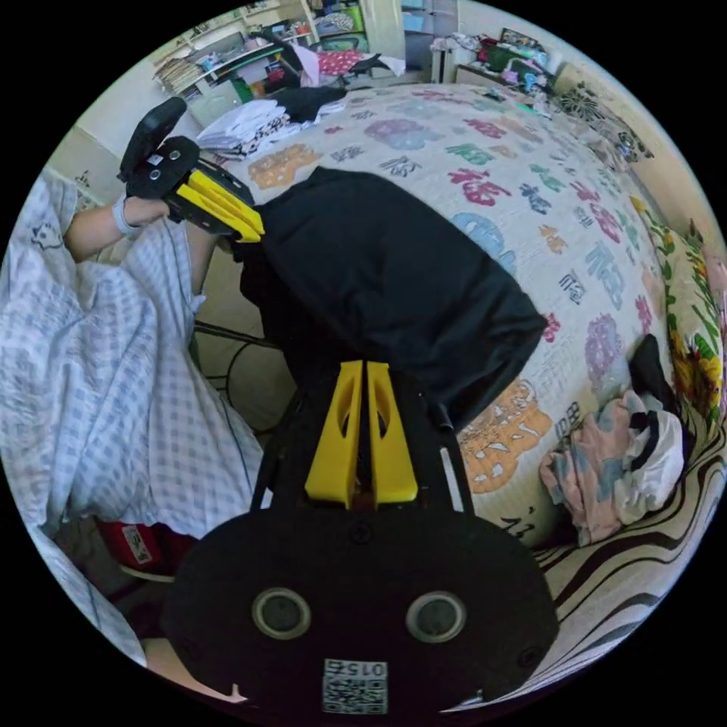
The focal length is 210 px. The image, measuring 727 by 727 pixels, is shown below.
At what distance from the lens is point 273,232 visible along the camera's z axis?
0.968ft

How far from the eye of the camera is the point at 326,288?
0.917 ft

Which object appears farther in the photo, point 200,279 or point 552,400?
point 200,279

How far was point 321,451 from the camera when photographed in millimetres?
70

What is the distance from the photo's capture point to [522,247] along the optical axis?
0.259 m

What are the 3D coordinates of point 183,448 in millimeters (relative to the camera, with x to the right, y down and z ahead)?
(-208, 91, 182)

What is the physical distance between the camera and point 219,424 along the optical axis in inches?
9.51

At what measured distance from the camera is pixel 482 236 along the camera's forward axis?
0.268 metres

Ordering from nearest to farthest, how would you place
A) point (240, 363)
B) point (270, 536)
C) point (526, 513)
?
point (270, 536)
point (526, 513)
point (240, 363)

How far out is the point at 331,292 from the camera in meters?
0.278

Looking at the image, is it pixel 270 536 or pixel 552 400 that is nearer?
pixel 270 536

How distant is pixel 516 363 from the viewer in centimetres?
24.6

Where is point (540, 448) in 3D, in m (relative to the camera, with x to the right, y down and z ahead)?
(0.266, 0.119, 0.241)

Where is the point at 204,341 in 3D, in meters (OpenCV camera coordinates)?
(-0.787, -0.140, 0.868)

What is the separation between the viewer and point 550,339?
24.8 centimetres

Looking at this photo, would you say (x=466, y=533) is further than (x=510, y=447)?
No

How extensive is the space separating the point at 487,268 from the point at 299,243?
11.33 inches

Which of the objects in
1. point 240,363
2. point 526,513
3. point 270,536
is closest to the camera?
point 270,536

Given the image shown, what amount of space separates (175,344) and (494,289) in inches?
18.83

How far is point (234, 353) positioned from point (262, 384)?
0.656 feet

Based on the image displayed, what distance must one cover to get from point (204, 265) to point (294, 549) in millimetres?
497

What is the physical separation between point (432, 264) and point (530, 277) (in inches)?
6.56

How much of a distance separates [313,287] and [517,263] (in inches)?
12.50
